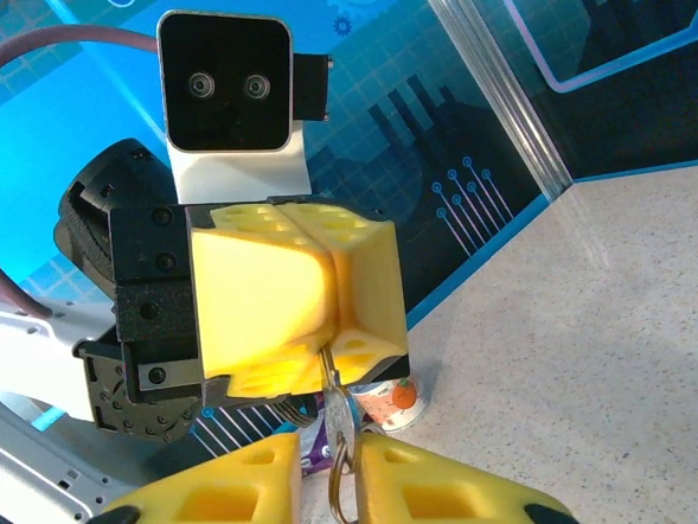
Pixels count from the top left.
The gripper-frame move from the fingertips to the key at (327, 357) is 0.0 centimeters to the right, 1.6 centimeters up and 1.1 centimeters forward.
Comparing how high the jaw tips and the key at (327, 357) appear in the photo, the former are lower.
